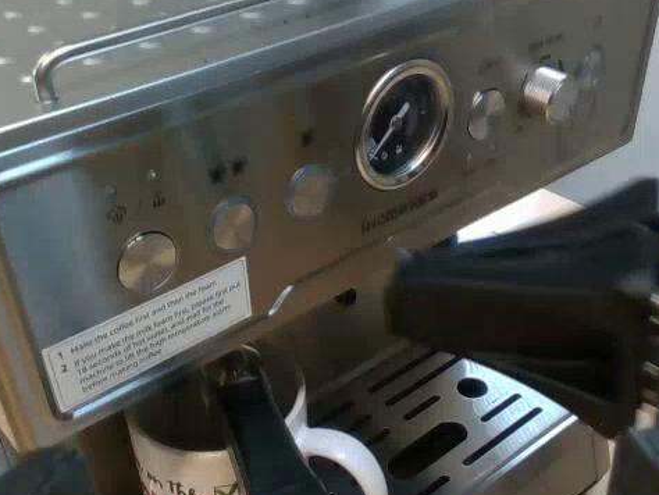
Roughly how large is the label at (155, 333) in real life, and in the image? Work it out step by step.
True size ≈ 6.7 cm
Edges: (50, 383), (248, 290)
Apparent size = √((248 − 50)² + (383 − 290)²) = 219 px
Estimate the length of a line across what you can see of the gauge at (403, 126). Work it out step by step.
True size ≈ 4.5 cm
Edges: (382, 190), (425, 60)
Apparent size = √((425 − 382)² + (190 − 60)²) = 137 px
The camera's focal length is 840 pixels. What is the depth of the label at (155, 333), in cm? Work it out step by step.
Distance from the camera = focal length × true size ÷ apparent size = 840 × 6.7 ÷ 219 = 25.7 cm
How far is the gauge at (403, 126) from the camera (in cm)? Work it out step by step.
Distance from the camera = focal length × true size ÷ apparent size = 840 × 4.5 ÷ 137 = 27.6 cm
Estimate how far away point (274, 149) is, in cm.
25.2
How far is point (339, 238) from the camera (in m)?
0.291
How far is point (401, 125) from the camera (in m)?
0.290
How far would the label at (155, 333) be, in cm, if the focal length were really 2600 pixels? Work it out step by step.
Distance from the camera = focal length × true size ÷ apparent size = 2600 × 6.7 ÷ 219 = 79.5 cm
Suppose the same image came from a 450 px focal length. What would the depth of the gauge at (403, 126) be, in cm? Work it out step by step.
Distance from the camera = focal length × true size ÷ apparent size = 450 × 4.5 ÷ 137 = 14.8 cm
